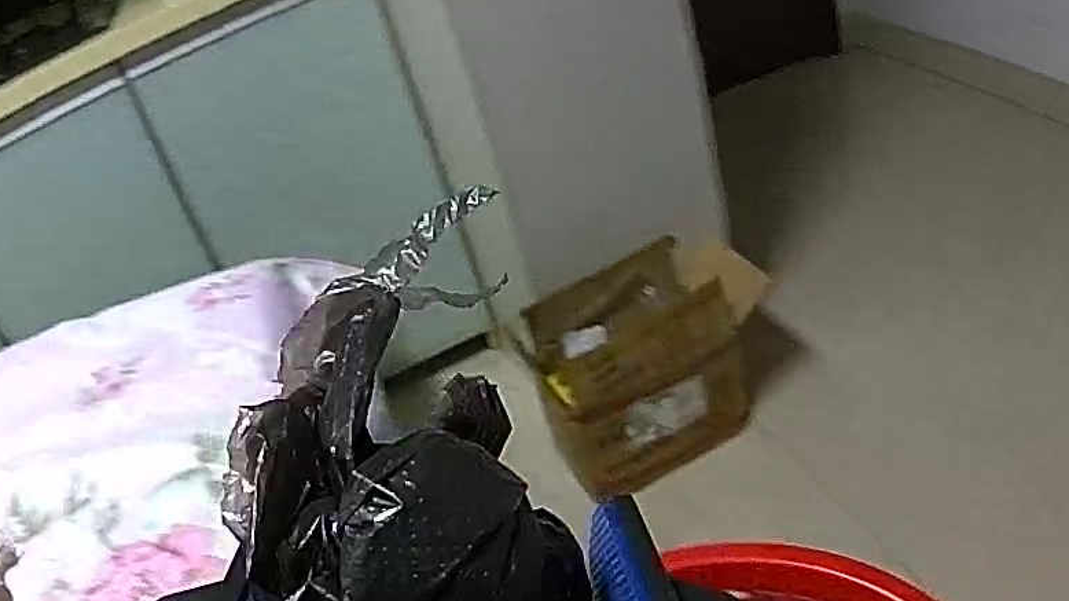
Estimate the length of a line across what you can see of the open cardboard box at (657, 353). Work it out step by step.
True size ≈ 30.3 cm
Endpoints: (612, 263), (707, 450)
Apparent size = √((707 - 612)² + (450 - 263)²) = 210 px
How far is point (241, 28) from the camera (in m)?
1.118
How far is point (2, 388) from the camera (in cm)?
50.4
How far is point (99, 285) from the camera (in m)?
1.218
